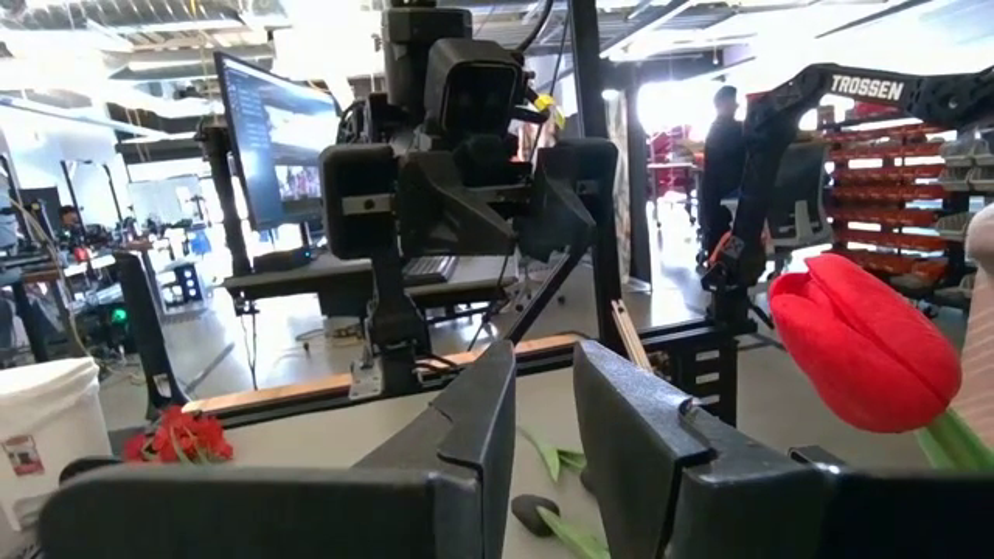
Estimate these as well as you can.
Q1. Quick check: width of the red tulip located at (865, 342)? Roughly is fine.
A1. About 3 cm.

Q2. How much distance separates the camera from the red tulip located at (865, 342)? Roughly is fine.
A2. About 12 cm.

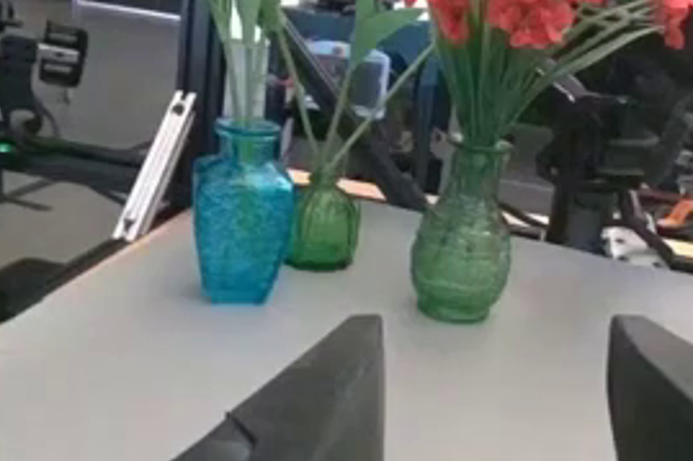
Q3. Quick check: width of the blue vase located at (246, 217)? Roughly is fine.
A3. About 7 cm.

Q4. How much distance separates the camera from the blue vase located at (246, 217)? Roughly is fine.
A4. About 56 cm.

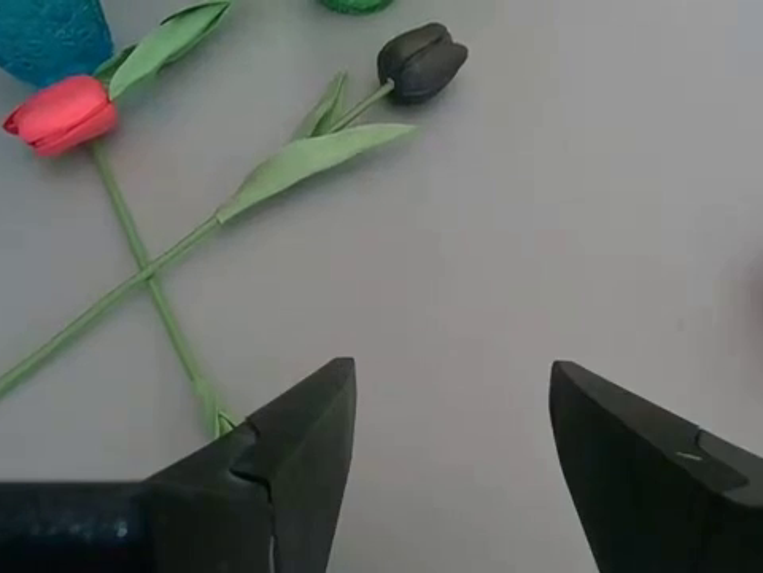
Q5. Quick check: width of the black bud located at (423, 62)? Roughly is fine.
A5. About 4 cm.

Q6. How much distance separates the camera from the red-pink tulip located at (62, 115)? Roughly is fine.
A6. About 23 cm.

